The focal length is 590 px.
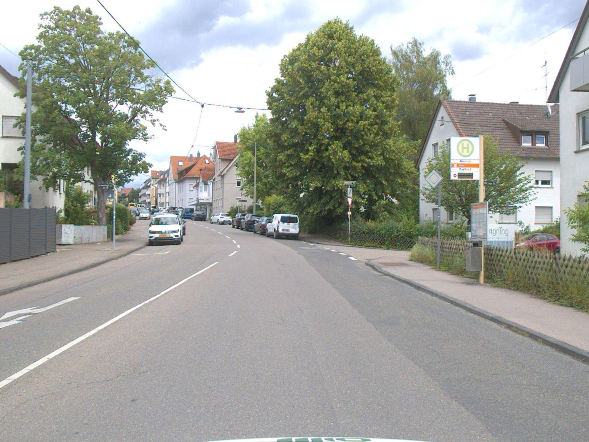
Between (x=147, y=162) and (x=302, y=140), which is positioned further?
(x=302, y=140)

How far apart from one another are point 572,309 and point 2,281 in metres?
13.4

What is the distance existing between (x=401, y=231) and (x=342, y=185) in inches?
197

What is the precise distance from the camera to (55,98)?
3331 centimetres

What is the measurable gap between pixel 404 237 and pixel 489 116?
17.5 metres

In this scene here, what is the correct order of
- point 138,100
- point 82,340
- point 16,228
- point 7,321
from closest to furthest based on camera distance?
point 82,340
point 7,321
point 16,228
point 138,100

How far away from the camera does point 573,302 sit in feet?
35.6

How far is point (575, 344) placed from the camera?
7260 millimetres

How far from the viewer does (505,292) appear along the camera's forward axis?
41.3ft

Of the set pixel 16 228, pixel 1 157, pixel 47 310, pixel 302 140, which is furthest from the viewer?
pixel 302 140

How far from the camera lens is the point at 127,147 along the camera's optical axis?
117ft

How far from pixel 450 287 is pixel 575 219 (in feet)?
20.6

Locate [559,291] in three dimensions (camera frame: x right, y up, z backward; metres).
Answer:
(5.17, -1.30, -11.60)

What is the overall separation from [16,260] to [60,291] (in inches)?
339

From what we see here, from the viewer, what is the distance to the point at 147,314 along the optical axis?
9.87 metres

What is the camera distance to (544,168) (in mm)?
48107

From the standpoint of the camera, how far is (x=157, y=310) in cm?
1025

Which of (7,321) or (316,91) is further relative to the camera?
(316,91)

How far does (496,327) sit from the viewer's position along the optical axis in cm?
868

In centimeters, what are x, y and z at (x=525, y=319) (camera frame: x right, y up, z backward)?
(350, -143, -904)

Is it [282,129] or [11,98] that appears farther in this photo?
[282,129]

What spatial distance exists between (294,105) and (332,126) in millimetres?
3160

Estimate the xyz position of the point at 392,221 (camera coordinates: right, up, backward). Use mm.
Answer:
(6619, -23, -39908)
